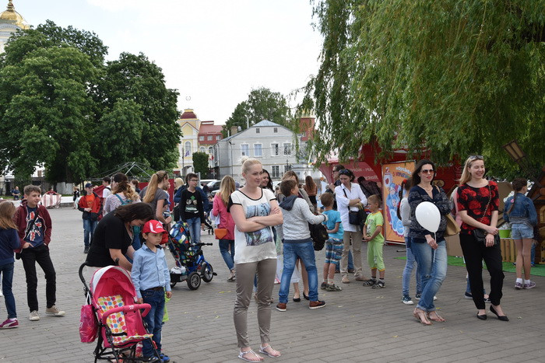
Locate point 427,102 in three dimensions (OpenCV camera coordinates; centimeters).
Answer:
(242, -123, 940)

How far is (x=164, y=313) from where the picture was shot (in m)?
5.88

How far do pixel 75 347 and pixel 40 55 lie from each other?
46.4 m

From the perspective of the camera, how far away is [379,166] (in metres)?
15.6

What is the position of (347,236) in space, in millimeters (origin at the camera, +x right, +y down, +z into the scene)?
(1281, 942, 10273)

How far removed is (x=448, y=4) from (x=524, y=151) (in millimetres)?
3491

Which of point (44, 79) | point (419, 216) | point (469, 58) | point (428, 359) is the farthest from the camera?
point (44, 79)

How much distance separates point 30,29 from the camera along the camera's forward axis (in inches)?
1992

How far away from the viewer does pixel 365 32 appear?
11.5 m

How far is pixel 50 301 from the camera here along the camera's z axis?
8.16 m

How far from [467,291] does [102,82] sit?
1841 inches

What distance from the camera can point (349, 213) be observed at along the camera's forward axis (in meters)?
9.93

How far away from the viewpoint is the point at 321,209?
15.1m

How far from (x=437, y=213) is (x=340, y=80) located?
945 centimetres

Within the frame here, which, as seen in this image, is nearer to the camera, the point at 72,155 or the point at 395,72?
the point at 395,72

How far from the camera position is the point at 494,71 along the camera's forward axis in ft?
29.8

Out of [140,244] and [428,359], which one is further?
[140,244]

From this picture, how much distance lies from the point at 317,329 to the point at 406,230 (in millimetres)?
2144

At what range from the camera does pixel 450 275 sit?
1038 cm

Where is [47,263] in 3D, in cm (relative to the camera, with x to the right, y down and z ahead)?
(-300, 110, 805)

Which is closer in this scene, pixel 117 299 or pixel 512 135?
pixel 117 299

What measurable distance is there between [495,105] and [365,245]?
6.96m

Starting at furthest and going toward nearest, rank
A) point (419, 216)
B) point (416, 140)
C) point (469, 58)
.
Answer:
point (416, 140) → point (469, 58) → point (419, 216)
